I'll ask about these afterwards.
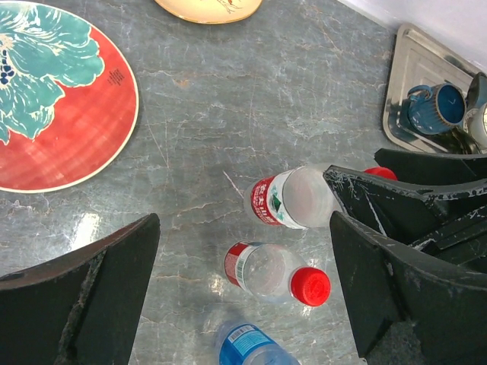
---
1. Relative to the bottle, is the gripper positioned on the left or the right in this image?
Left
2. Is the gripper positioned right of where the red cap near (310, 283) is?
No
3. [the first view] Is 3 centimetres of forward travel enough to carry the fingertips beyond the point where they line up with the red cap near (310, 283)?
Yes
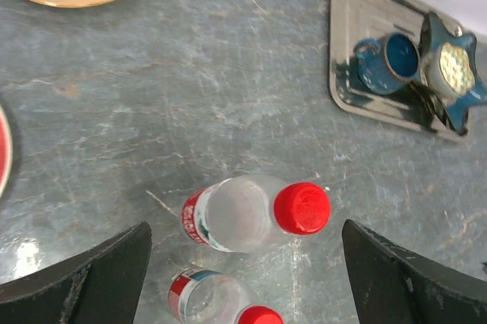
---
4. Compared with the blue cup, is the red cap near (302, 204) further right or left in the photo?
Left
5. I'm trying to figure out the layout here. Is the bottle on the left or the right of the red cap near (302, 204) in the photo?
Left
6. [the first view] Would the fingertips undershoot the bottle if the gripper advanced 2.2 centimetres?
Yes
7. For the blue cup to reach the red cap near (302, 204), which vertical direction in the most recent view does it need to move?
Down
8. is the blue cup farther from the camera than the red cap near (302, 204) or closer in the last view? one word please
Farther
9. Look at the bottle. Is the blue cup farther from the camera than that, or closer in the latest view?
Farther
